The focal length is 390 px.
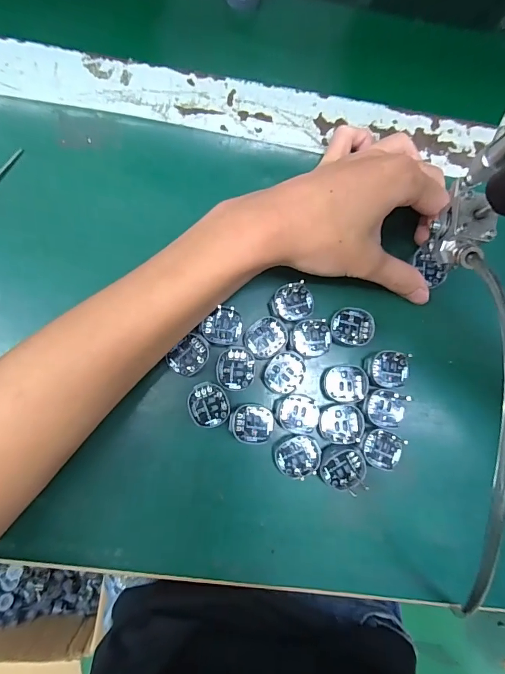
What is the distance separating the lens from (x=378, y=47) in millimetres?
313

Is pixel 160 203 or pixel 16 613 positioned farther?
pixel 16 613

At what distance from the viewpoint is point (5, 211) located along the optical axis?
26.7cm

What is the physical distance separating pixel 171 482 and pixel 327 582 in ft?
0.38

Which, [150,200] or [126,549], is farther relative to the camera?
[150,200]

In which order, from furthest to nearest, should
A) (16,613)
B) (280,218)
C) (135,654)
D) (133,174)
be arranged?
1. (16,613)
2. (135,654)
3. (133,174)
4. (280,218)

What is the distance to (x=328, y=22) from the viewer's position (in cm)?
31.5

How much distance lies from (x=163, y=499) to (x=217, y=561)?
49 mm

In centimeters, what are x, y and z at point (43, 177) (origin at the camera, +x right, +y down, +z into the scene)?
(-14.3, -10.9, 27.0)

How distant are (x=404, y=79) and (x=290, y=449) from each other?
0.970ft

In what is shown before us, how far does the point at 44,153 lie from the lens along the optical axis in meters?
0.27

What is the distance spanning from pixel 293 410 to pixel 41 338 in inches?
6.01

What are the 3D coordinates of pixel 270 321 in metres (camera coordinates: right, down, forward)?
(0.012, -0.010, 0.260)

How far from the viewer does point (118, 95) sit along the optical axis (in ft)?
0.92

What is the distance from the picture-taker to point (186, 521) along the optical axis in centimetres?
24.6

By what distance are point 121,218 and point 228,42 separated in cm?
17.8

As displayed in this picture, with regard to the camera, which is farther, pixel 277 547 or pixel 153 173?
pixel 153 173

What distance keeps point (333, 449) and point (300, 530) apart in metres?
0.06

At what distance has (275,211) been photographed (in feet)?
0.69

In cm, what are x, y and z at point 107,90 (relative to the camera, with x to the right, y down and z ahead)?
(-10.3, -17.6, 28.1)

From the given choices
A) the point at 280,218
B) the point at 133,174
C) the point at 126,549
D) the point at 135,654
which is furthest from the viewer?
the point at 135,654

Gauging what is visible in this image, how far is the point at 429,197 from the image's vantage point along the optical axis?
0.24 m

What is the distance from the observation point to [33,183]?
270 millimetres
